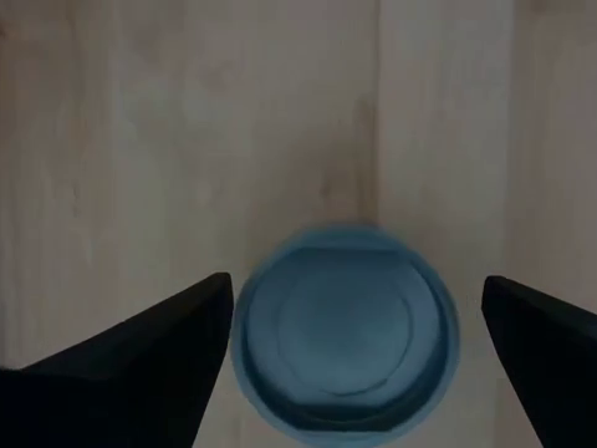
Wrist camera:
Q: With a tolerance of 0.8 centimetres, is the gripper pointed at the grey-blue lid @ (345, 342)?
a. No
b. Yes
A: a
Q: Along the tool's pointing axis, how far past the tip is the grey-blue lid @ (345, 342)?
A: 0.2 inches
